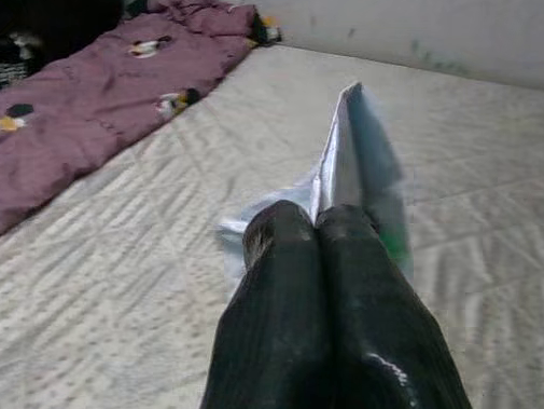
Operator: Distance of the crumpled wrapper at <352, 168> from the lens?
Robot: Approximately 11.9 centimeters.
Operator: Find the distance between the point at <43, 140> and the camera.
Robot: Approximately 79.0 centimeters.
Operator: the camera and the point at <212, 274> more than 100 centimeters apart? Yes or no?
Robot: No.
Operator: Give me the range from the camera to the point at <26, 51>.
Robot: Approximately 126.6 centimeters.
